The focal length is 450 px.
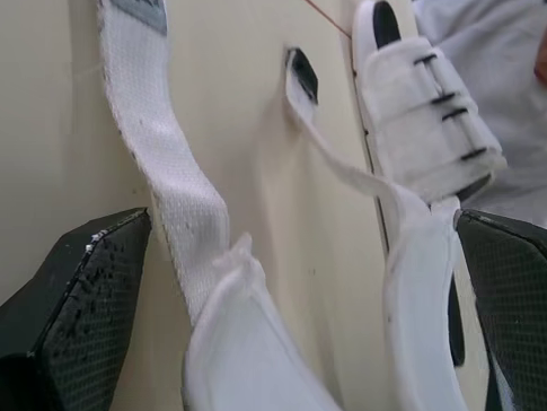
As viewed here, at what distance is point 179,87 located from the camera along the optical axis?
0.122 meters

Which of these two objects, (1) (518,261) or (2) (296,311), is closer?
(1) (518,261)

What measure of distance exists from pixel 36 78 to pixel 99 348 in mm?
56

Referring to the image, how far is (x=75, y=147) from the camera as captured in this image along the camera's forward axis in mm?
93

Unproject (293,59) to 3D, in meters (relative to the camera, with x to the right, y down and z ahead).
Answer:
(0.009, -0.063, 0.188)

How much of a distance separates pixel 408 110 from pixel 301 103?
0.394 feet

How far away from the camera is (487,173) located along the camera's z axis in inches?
10.97

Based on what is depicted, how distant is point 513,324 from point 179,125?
0.089 metres

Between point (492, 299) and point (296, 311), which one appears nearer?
point (492, 299)

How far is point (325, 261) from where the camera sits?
18.8 centimetres

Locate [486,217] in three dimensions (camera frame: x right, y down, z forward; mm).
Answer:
(44, 2, 93)

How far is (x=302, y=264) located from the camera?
17.0 cm

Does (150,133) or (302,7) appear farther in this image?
(302,7)

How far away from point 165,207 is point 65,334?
3.6 cm

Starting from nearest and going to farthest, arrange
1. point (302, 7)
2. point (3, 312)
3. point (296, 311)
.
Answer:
point (3, 312) → point (296, 311) → point (302, 7)

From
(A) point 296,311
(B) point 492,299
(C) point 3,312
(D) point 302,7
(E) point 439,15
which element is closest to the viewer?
(C) point 3,312

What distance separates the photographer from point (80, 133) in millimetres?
95

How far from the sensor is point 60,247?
2.79 inches

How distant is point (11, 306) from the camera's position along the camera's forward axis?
61mm

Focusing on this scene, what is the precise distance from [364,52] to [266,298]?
0.229 meters

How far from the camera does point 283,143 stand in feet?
0.576

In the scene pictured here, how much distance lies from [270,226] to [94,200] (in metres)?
0.071

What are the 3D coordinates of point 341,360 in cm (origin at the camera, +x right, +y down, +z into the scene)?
(2.7, 6.3, 18.2)
